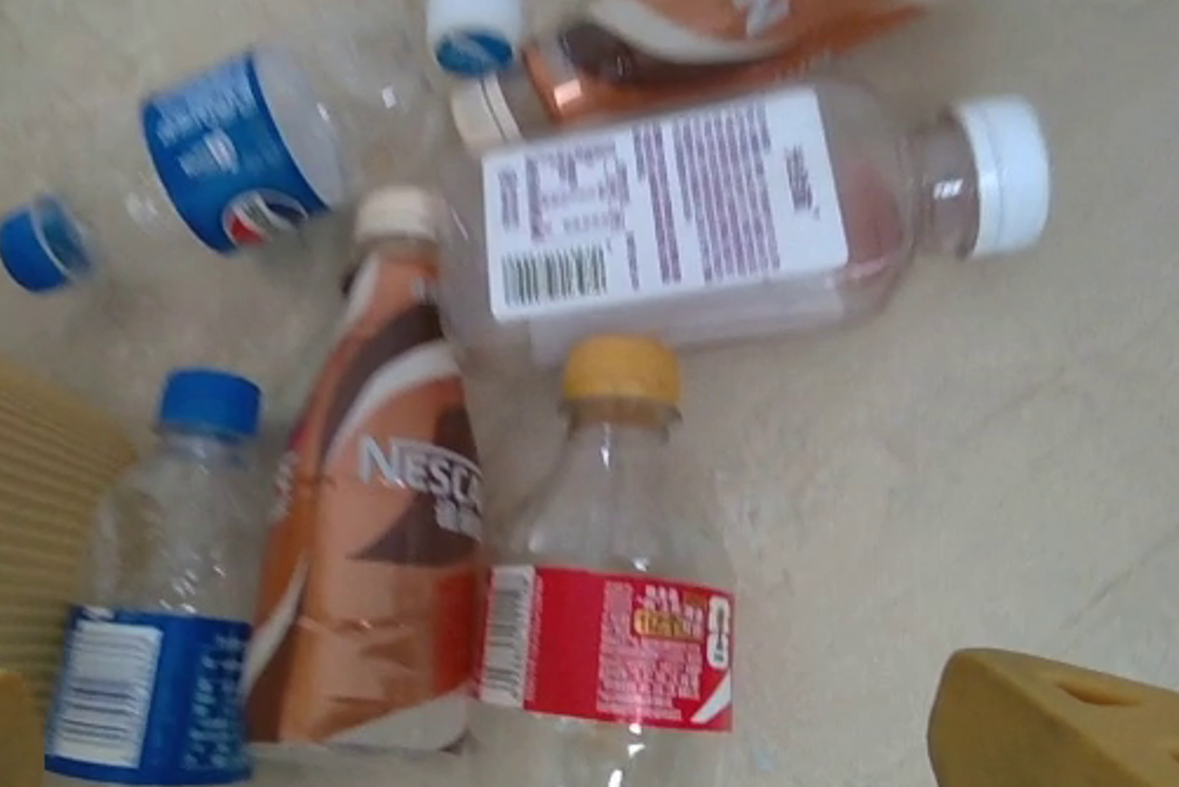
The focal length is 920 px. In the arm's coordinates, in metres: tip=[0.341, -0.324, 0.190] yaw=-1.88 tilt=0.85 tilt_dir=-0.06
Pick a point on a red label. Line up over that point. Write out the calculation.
Red label: at (578, 642)
Going straight down, the gripper lands at: (613, 706)
Gap right in the image ~ -0.006 m
Gap up in the image ~ 0.014 m
Image right, in the arm's axes = (cos(yaw), sin(yaw)) = (cos(-1.88), sin(-1.88)) = (-0.304, -0.953)
Image up, in the arm's axes = (-sin(yaw), cos(yaw)) = (0.953, -0.304)
Move = gap right * image right + gap up * image up = -0.006 * (-0.304, -0.953) + 0.014 * (0.953, -0.304) = (0.015, 0.001) m
Goal = tip + move = (0.341, -0.324) + (0.015, 0.001) = (0.356, -0.323) m
Distance to move = sqrt(0.015**2 + 0.001**2) = 0.015 m
Already lined up (within 0.02 m)? 0.015 < 0.02, so yes
